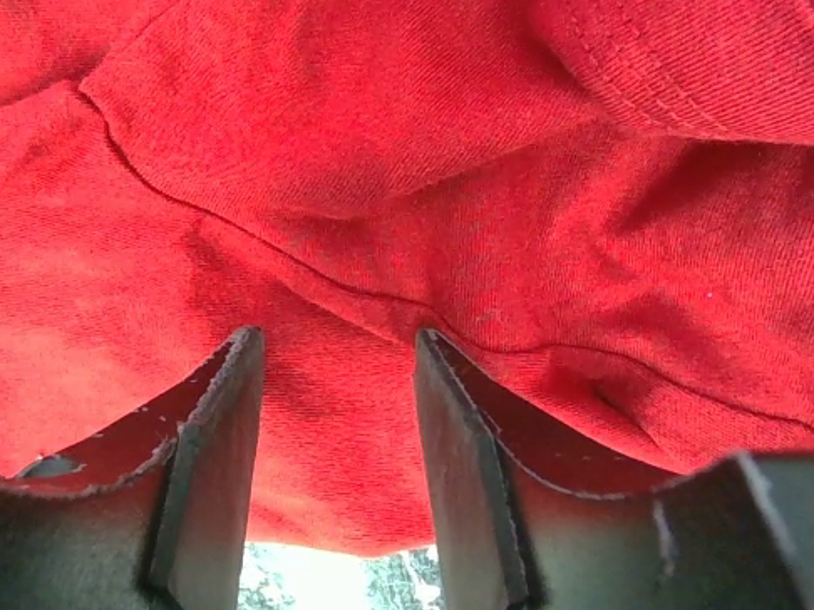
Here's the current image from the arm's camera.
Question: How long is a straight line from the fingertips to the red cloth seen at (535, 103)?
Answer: 6.8 cm

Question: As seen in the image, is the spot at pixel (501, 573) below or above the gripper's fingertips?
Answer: below

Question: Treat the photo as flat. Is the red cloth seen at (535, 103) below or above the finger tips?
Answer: above

